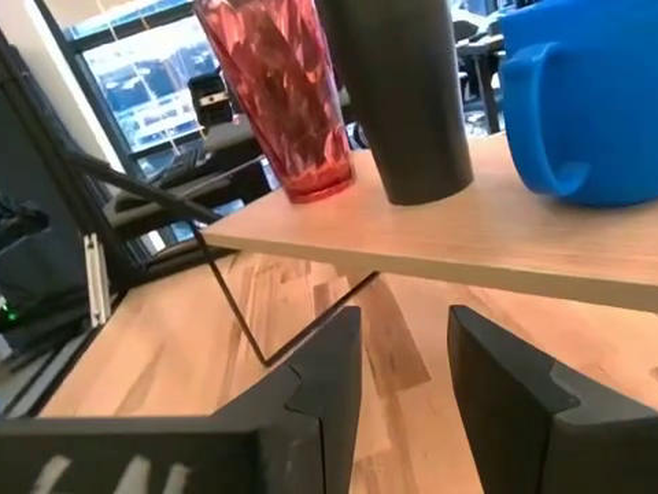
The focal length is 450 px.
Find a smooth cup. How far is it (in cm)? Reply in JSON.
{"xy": [400, 96], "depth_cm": 25.3}
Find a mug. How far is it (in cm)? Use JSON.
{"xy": [620, 103], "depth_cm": 16.7}
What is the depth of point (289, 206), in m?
0.361
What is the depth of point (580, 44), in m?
0.161
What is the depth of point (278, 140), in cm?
33.8
